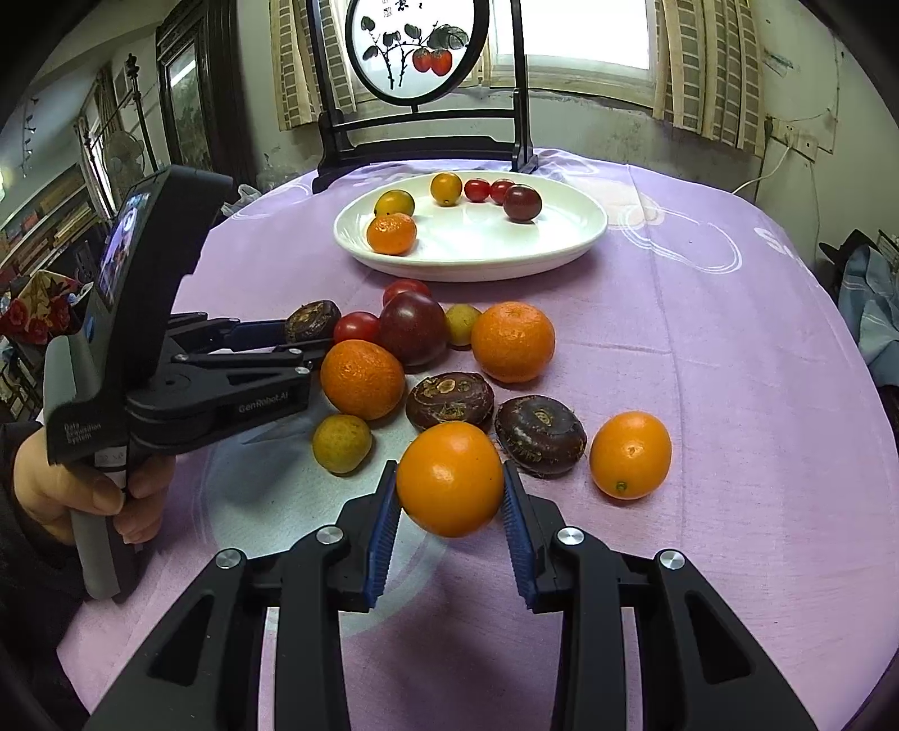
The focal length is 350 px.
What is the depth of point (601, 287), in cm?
24.5
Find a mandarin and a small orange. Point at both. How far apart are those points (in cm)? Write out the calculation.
Mandarin: at (513, 338), depth ~ 17.1 cm
Small orange: at (450, 470), depth ~ 9.8 cm
Gap across the image ~ 5.7 cm
Depth gap = 17.1 - 9.8 = 7.3 cm
Total distance = sqrt(gap across the image**2 + depth gap**2) = sqrt(5.7**2 + 7.3**2) = 9.3 cm
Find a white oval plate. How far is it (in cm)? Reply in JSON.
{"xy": [466, 242], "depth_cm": 29.6}
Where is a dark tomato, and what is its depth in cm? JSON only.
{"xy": [357, 326], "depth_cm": 19.7}
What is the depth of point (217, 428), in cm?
11.0
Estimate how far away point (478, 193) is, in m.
0.356
